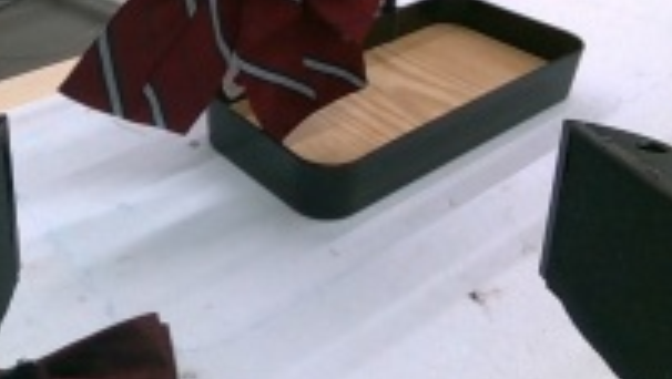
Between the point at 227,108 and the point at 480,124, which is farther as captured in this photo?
the point at 480,124

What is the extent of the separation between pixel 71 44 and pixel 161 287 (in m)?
1.674

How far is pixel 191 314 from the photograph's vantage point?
0.273 m

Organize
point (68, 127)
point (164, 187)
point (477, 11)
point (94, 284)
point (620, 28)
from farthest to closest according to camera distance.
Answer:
point (620, 28) > point (477, 11) > point (68, 127) > point (164, 187) > point (94, 284)

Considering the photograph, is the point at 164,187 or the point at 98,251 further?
the point at 164,187

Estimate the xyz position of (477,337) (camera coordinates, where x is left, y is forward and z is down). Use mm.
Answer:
(-49, 279, 53)

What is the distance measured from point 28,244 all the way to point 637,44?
38.6 cm

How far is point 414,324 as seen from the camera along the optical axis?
0.281 metres

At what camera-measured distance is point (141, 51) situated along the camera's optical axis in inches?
11.12

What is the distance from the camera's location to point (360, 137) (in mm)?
360

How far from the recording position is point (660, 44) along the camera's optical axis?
48.4cm

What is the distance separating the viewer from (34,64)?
1684 mm

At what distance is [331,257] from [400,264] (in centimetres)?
2.8

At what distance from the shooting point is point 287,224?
32.0cm

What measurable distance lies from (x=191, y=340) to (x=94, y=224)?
80 mm

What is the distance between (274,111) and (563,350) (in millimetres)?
147

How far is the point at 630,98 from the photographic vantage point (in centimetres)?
42.8

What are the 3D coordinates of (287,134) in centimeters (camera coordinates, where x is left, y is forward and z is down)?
(2.3, 33.2, -2.5)

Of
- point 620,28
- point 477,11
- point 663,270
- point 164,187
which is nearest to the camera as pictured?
point 663,270

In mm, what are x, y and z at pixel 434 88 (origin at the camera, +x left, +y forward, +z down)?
(-52, 405, -56)

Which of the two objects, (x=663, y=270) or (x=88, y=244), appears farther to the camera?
(x=88, y=244)

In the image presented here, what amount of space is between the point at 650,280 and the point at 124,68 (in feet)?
0.779

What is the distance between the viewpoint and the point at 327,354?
10.44 inches
